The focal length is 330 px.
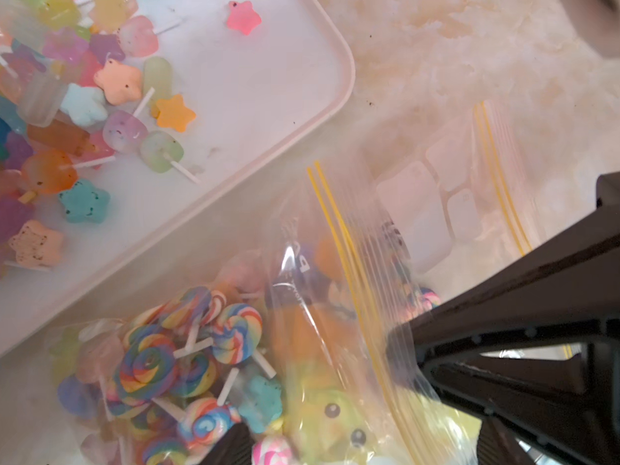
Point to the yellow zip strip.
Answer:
(349, 268)

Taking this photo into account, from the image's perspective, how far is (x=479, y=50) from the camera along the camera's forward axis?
24.3 centimetres

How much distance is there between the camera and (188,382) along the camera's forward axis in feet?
0.520

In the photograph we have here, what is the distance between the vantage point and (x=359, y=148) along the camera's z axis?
22.9cm

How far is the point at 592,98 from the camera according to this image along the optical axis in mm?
241

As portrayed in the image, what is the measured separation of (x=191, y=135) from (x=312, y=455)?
185mm

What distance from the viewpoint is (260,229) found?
21.8 cm

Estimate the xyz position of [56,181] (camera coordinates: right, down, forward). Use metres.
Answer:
(-0.137, -0.026, 0.208)

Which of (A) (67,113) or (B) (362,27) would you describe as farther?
(B) (362,27)

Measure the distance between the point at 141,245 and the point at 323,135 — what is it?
0.421 feet

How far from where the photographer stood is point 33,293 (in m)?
0.209

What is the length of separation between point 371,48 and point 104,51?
169 millimetres

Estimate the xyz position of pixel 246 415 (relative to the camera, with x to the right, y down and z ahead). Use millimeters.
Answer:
(-29, 81, 159)

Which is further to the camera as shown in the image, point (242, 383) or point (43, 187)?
point (43, 187)

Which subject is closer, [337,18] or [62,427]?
[62,427]

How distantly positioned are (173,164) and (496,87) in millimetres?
233

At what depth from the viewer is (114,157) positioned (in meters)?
0.219

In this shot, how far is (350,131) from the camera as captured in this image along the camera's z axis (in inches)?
9.05
